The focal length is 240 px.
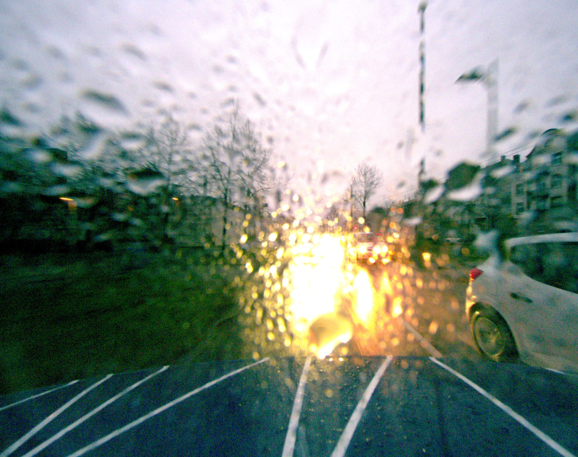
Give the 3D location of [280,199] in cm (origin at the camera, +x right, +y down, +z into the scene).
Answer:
(-62, -256, 2158)

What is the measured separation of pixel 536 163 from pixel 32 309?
57.5 meters

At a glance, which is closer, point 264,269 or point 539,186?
point 264,269

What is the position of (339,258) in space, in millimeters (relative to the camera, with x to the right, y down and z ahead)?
(3333, 2000, 15327)

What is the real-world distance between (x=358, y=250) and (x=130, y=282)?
394 inches

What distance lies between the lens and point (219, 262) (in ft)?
44.4

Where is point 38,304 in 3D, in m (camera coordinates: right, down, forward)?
(-5.64, 1.73, 5.92)

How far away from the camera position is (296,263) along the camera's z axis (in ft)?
47.1

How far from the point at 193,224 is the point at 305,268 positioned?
21.0 m

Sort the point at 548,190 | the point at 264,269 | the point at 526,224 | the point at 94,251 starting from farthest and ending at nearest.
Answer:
the point at 526,224, the point at 548,190, the point at 94,251, the point at 264,269

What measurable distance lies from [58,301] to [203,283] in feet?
11.2

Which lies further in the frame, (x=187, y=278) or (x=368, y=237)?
(x=368, y=237)

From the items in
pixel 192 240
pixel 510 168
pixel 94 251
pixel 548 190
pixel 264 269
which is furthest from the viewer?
pixel 510 168

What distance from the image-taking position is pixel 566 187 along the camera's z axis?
31753 millimetres

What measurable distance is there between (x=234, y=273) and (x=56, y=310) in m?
5.68

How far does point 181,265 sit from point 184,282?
4.10 meters

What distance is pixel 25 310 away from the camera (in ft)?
17.9

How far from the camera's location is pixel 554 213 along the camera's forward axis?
33.4m

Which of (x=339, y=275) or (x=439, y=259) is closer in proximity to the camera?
(x=339, y=275)

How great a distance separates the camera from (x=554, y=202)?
3365 cm

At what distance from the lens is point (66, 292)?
22.5 feet

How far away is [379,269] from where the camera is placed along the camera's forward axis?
10.3 meters

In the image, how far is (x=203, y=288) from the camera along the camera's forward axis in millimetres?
7519
